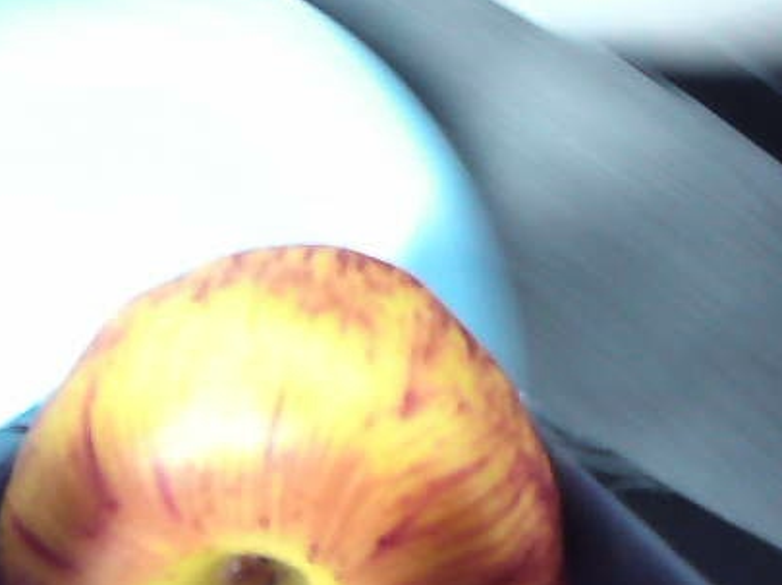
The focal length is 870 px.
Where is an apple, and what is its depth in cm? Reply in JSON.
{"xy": [282, 458], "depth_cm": 7.6}
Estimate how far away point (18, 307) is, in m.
0.22
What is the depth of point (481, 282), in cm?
21.2
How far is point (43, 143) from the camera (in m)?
0.22
